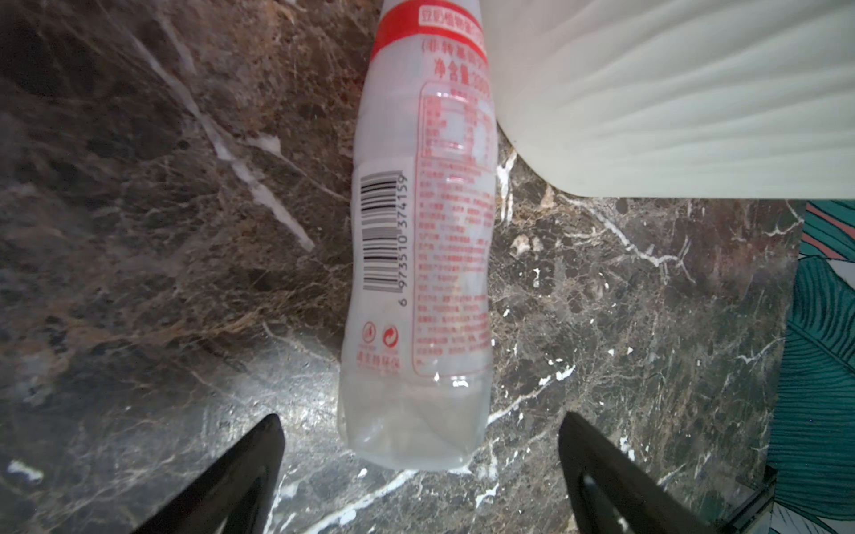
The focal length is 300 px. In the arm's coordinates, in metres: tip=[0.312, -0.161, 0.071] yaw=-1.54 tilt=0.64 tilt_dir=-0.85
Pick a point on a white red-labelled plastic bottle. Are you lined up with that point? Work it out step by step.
White red-labelled plastic bottle: pixel (417, 351)
Where the gripper would land if lowered vertically: (420, 428)
Gap right in the picture ≈ -0.002 m
Gap up in the picture ≈ 0.024 m
Picture right, in the arm's axes = (cos(yaw), sin(yaw)) = (cos(-1.54), sin(-1.54)) = (0.031, -1.000)
Picture up, in the arm's axes = (-sin(yaw), cos(yaw)) = (1.000, 0.031)
Move = gap right × picture right + gap up × picture up = -0.002 × (0.031, -1.000) + 0.024 × (1.000, 0.031) = (0.024, 0.003) m
Goal = tip + move = (0.312, -0.161) + (0.024, 0.003) = (0.336, -0.158) m
Distance to move = √(0.024² + 0.003²) = 0.024 m
Lined up (within 0.02 m)? 0.024 ≥ 0.02, so no
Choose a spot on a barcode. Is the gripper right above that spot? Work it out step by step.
Barcode: pixel (378, 184)
Where the gripper would land if lowered vertically: (420, 428)
Gap right in the picture ≈ -0.008 m
Gap up in the picture ≈ 0.073 m
Picture right, in the arm's axes = (cos(yaw), sin(yaw)) = (cos(-1.54), sin(-1.54)) = (0.031, -1.000)
Picture up, in the arm's axes = (-sin(yaw), cos(yaw)) = (1.000, 0.031)
Move = gap right × picture right + gap up × picture up = -0.008 × (0.031, -1.000) + 0.073 × (1.000, 0.031) = (0.073, 0.010) m
Goal = tip + move = (0.312, -0.161) + (0.073, 0.010) = (0.385, -0.151) m
Distance to move = √(0.073² + 0.010²) = 0.074 m
Lined up (within 0.02 m)? 0.074 ≥ 0.02, so no
